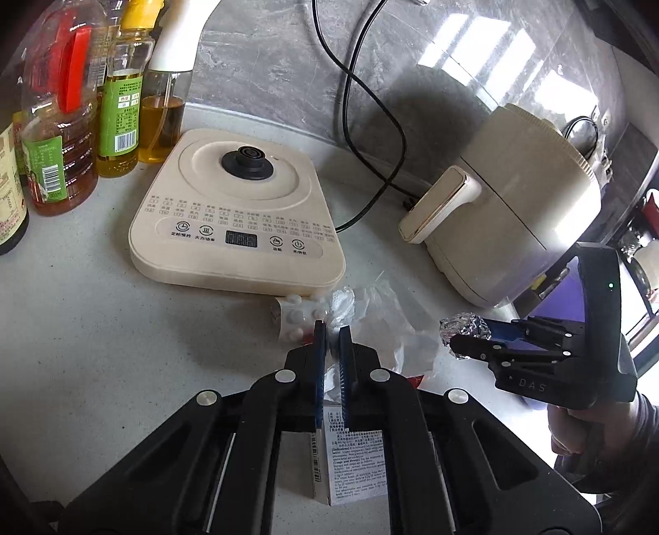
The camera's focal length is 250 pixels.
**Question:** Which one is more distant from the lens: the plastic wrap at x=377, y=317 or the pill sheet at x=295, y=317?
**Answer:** The pill sheet

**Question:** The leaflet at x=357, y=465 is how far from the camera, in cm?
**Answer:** 11.0 centimetres

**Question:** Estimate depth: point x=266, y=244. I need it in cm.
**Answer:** 18.5 centimetres

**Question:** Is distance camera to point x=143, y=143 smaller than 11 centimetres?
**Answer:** No

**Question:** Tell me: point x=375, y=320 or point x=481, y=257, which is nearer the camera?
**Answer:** Point x=375, y=320

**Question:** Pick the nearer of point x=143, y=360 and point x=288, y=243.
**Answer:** Point x=143, y=360

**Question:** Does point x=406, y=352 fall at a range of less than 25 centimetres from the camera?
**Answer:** Yes

